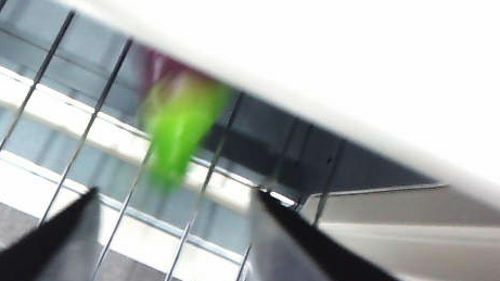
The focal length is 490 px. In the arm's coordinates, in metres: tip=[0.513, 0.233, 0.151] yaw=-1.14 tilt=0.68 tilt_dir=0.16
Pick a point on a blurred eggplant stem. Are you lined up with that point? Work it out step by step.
Blurred eggplant stem: at (177, 123)
Going straight down, the gripper lands at: (129, 233)
Offset right in the image ≈ 0.004 m
Offset up in the image ≈ 0.032 m
Image right, in the arm's axes = (cos(yaw), sin(yaw)) = (cos(-1.14), sin(-1.14)) = (0.418, -0.909)
Image up, in the arm's axes = (-sin(yaw), cos(yaw)) = (0.909, 0.418)
Move = offset right · image right + offset up · image up = 0.004 · (0.418, -0.909) + 0.032 · (0.909, 0.418) = (0.031, 0.010) m
Target = tip + move = (0.513, 0.233) + (0.031, 0.010) = (0.544, 0.243) m
Distance to move = √(0.031² + 0.010²) = 0.033 m
Lined up (within 0.02 m)? 0.033 ≥ 0.02, so no
